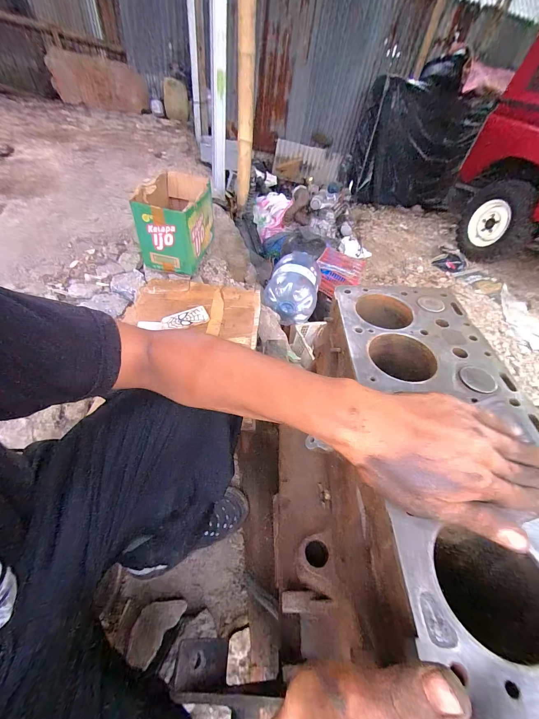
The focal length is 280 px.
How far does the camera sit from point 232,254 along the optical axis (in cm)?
139.0

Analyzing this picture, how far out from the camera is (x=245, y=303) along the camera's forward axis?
1.07 m

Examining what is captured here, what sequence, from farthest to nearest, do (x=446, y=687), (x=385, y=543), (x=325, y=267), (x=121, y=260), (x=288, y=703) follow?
(x=325, y=267), (x=121, y=260), (x=385, y=543), (x=288, y=703), (x=446, y=687)

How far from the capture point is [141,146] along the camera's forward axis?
6.942ft

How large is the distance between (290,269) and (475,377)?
1042 millimetres

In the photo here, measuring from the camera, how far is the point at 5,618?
0.772ft

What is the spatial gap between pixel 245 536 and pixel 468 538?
0.51m

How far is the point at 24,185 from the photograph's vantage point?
1.48 meters

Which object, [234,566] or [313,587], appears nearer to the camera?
[313,587]

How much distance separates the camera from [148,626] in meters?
0.52

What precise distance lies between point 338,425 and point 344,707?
0.15 metres

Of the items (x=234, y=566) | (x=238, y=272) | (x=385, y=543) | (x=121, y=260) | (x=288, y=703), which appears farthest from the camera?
(x=238, y=272)

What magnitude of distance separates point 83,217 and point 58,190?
0.37 m

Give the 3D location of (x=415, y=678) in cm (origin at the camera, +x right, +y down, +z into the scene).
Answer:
(7.1, 15.6, 13.7)

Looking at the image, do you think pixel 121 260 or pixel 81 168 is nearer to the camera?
pixel 121 260

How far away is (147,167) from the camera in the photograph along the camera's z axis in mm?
1998

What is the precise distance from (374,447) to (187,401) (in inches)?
7.97

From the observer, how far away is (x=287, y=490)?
1.670 feet

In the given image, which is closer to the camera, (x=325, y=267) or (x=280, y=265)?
(x=280, y=265)

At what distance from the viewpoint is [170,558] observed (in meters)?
0.53

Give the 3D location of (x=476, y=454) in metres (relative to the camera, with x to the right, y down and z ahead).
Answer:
(0.146, 0.067, 0.198)

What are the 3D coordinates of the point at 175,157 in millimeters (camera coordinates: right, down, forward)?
(-684, -1478, 2047)

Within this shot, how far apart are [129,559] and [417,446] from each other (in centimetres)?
57.0
